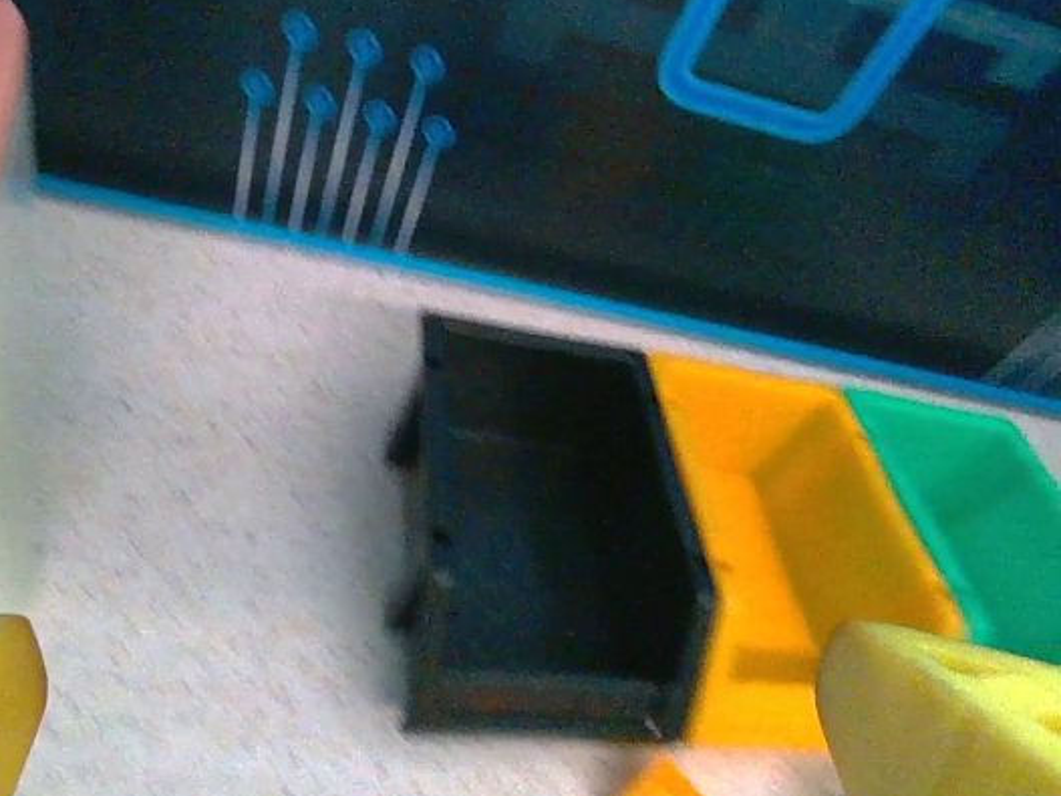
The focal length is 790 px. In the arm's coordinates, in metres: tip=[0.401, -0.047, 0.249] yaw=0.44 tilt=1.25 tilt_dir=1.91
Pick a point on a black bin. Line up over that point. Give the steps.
Black bin: at (558, 597)
Where the gripper would land: below the picture
Error right in the picture ≈ 0.136 m
Error up in the picture ≈ 0.145 m
Picture right, in the arm's axes = (cos(yaw), sin(yaw)) = (cos(0.44), sin(0.44)) = (0.905, 0.426)
Picture up, in the arm's axes = (-sin(yaw), cos(yaw)) = (-0.426, 0.905)
Move = error right × picture right + error up × picture up = 0.136 × (0.905, 0.426) + 0.145 × (-0.426, 0.905) = (0.061, 0.189) m
Goal = tip + move = (0.401, -0.047) + (0.061, 0.189) = (0.462, 0.142) m
Distance to move = √(0.061² + 0.189²) = 0.199 m
Lined up before moving (within 0.02 m)? 0.199 ≥ 0.02, so no
